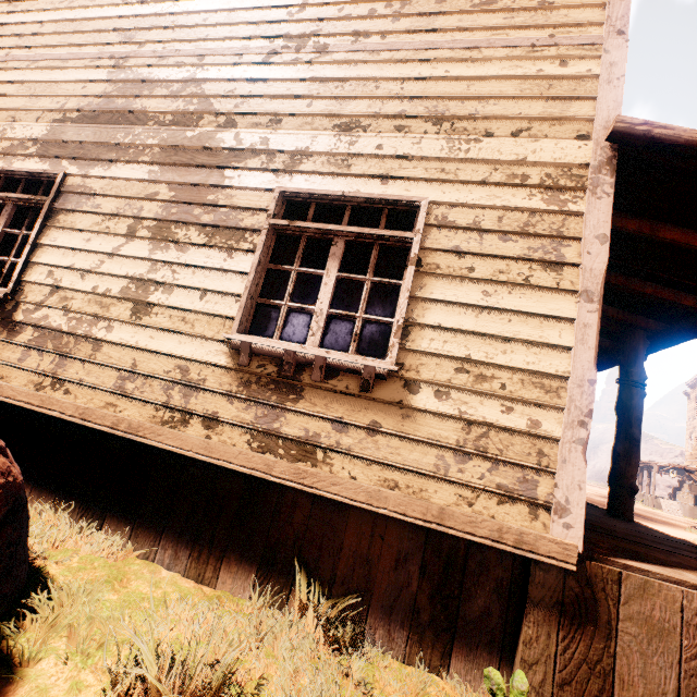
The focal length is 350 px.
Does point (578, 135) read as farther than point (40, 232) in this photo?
No

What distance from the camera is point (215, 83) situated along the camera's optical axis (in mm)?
3785

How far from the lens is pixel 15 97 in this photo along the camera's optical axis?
14.5 ft

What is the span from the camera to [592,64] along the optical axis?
2939 millimetres

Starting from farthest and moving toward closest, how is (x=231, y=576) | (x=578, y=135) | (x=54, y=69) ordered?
(x=54, y=69) → (x=578, y=135) → (x=231, y=576)

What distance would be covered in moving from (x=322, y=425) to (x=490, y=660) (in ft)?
6.01

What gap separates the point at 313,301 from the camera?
38.4 feet

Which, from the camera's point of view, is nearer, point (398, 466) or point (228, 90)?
point (398, 466)

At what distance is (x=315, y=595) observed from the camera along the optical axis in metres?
2.44

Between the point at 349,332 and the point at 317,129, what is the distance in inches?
398

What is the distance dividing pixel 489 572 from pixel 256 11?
5.87m

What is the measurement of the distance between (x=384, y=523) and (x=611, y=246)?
4009 millimetres

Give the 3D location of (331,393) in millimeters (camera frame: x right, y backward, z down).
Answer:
(-132, -2717, 352)

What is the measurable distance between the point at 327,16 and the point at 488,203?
2.81 meters

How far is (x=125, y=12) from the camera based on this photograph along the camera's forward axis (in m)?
4.38

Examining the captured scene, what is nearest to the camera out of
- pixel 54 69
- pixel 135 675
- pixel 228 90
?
pixel 135 675

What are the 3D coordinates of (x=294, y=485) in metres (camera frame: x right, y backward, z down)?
(-0.39, -2.50, 0.98)

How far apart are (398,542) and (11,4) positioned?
8.50 metres

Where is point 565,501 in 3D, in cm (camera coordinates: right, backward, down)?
(138, -222, 97)

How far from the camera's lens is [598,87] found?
113 inches

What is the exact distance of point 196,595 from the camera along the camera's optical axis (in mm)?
2539

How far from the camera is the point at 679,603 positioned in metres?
2.00

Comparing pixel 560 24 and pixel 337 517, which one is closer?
pixel 337 517
